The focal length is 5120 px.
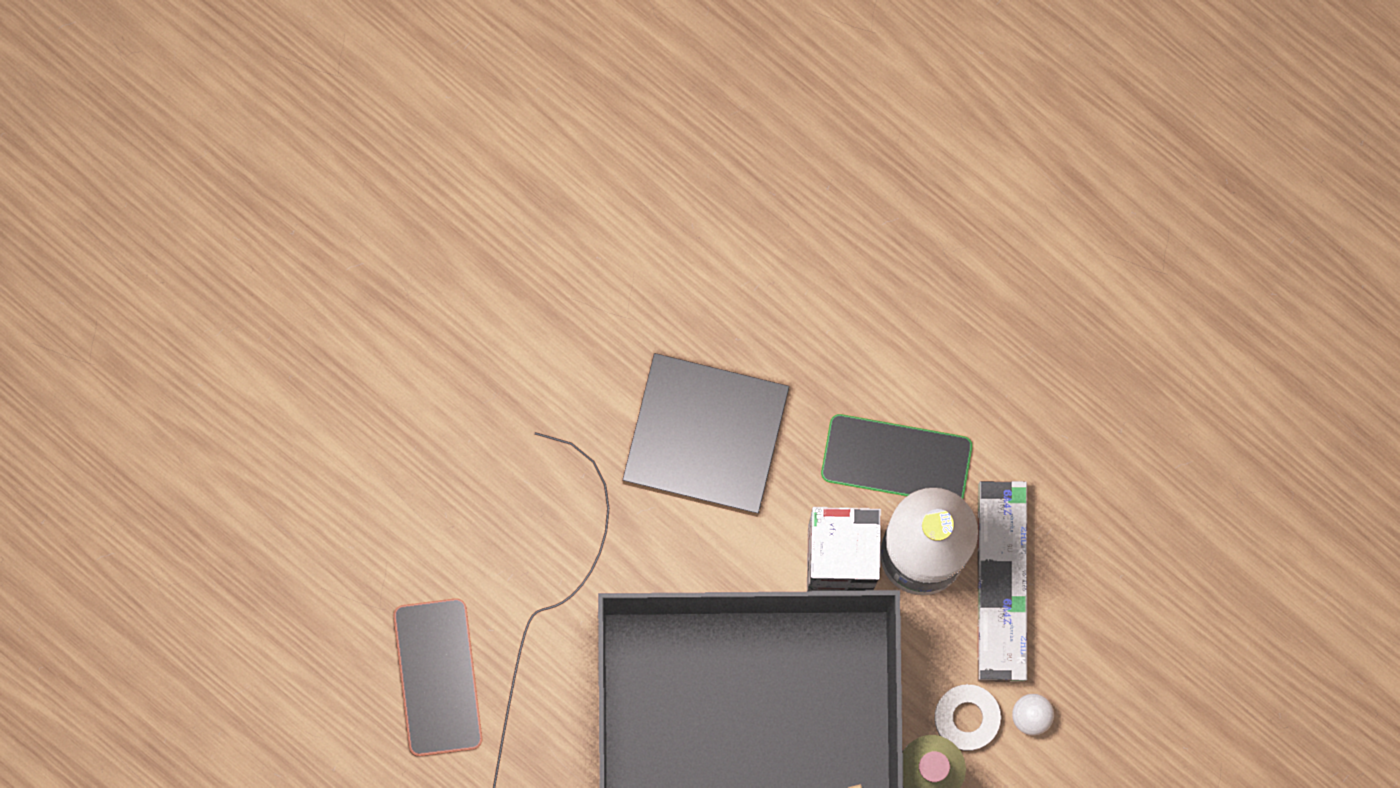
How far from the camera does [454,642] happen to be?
5297mm

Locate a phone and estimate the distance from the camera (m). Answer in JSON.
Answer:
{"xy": [894, 457], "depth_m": 5.323}

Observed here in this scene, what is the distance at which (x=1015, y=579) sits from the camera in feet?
17.324

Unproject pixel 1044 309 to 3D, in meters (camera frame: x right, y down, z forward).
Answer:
(0.360, -0.088, 5.351)

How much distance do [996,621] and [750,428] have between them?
12.68 inches

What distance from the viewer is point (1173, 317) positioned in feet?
17.556

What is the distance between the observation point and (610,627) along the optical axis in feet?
17.406

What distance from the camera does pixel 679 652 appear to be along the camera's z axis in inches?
208.77

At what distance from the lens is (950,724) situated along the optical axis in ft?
17.320

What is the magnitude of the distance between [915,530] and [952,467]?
0.288 meters

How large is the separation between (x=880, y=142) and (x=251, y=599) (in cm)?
81.2

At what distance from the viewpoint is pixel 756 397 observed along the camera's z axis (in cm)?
529.7

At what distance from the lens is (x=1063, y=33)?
5387 mm

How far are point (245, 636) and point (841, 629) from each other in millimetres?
617

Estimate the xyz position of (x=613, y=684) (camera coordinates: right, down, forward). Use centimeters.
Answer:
(-8.9, 30.0, 529.8)
